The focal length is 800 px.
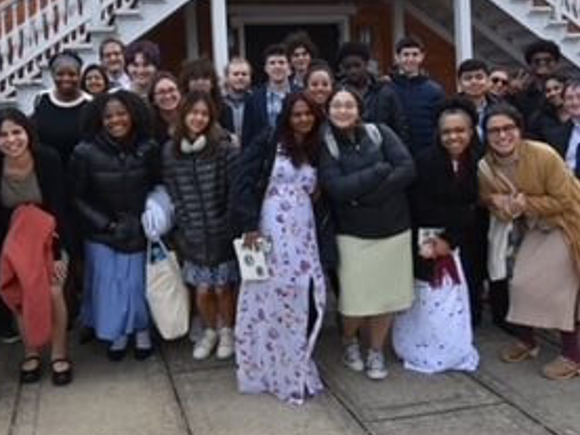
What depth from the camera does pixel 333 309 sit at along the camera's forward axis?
5772mm

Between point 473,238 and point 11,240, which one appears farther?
point 473,238

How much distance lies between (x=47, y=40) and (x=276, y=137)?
16.4ft

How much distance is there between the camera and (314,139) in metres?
4.30

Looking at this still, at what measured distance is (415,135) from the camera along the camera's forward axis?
225 inches

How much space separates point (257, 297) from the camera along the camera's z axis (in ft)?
14.0

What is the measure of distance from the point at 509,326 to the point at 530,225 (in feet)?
3.26

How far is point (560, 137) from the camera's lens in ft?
16.5

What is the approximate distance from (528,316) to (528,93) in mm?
2127

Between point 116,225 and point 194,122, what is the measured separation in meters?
0.76

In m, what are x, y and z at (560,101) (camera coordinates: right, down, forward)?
(1.72, -0.75, 5.16)

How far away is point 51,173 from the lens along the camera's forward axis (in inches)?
174

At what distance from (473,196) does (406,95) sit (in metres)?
1.45

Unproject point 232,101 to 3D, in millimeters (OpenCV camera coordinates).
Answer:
(-421, -837, 5700)

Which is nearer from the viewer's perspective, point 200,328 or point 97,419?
point 97,419

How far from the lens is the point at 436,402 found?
423 centimetres

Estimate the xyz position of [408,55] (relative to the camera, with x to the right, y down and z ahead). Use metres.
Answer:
(0.86, -1.18, 5.78)

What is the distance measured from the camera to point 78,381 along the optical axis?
4.55m

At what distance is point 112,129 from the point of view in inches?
176

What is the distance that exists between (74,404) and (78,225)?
102cm

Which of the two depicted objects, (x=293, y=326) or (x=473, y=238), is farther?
(x=473, y=238)
